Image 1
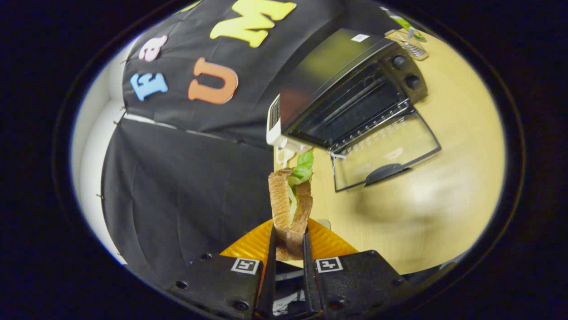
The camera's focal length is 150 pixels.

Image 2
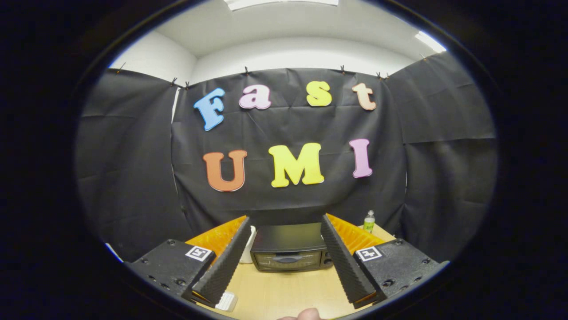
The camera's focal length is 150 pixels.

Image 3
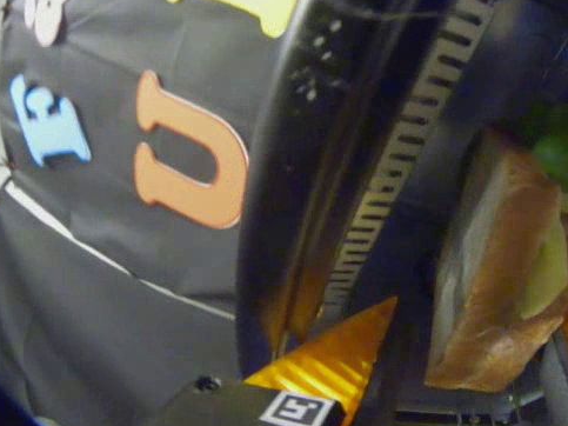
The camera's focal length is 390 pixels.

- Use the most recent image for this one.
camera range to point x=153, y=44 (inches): 25.5
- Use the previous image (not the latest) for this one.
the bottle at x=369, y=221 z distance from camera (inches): 24.3
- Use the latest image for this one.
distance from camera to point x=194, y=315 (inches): 37.2
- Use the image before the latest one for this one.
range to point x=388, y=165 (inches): 37.0
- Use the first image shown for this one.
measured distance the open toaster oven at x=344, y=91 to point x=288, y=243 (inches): 10.4
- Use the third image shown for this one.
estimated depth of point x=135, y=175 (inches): 33.2
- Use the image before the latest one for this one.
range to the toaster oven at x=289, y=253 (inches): 17.0
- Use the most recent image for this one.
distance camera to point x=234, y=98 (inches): 24.3
